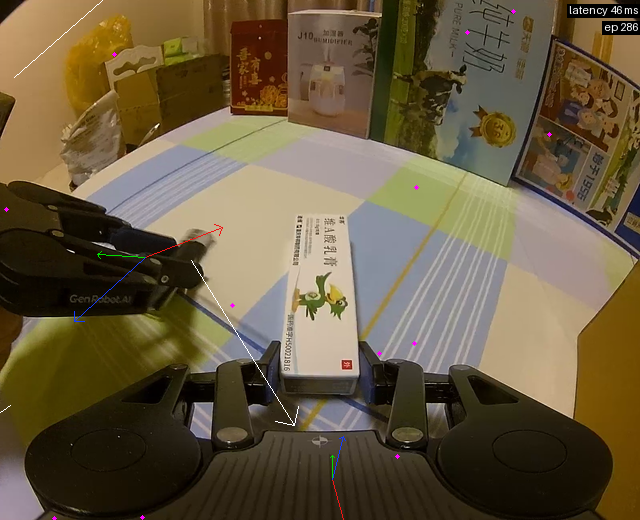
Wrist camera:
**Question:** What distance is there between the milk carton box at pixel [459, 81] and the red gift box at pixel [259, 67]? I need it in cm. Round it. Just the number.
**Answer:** 30

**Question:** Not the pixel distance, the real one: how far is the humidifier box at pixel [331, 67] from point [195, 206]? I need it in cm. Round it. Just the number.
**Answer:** 26

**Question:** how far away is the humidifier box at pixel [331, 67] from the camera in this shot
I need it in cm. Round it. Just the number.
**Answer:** 33

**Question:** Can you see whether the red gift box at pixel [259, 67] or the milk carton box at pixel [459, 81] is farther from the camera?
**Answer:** red gift box

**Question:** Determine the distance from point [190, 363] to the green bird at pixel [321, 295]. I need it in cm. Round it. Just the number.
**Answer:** 9

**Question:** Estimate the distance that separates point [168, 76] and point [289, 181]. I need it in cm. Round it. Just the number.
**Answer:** 90

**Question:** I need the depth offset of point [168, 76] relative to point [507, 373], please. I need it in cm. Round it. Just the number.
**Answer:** 61

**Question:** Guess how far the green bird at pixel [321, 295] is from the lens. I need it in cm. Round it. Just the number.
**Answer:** 15

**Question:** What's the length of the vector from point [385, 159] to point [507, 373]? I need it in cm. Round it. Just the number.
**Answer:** 28

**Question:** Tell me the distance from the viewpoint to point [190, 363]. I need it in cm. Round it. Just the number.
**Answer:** 16

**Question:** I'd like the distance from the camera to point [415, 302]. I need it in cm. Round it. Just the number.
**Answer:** 19

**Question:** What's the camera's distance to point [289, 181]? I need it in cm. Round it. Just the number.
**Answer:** 29

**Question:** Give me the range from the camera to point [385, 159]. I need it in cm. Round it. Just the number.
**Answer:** 34

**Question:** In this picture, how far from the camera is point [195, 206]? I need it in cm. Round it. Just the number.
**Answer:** 26

